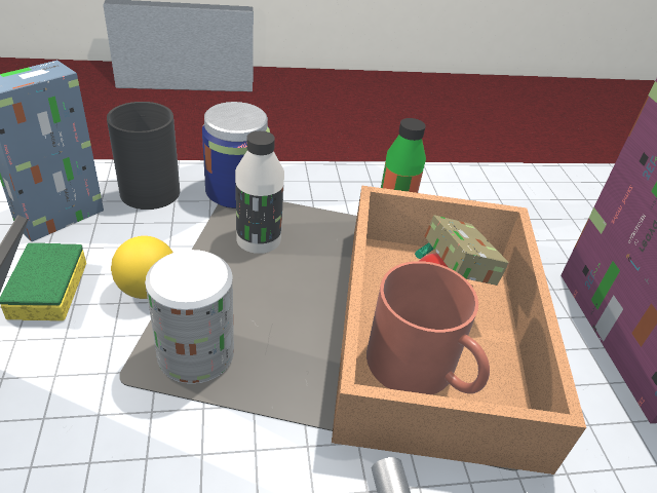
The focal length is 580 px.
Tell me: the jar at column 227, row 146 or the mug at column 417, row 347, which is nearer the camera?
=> The mug.
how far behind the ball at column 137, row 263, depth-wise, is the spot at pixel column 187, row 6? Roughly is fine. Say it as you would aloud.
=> One hundred eighty-six centimetres.
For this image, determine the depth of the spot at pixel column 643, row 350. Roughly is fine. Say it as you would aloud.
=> Fifty-seven centimetres.
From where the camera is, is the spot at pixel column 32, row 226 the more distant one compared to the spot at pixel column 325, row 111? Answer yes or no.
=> No.
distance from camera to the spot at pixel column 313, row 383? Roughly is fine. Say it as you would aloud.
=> Fifty-six centimetres.
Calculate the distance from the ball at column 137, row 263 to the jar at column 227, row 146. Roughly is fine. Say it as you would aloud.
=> Nineteen centimetres.
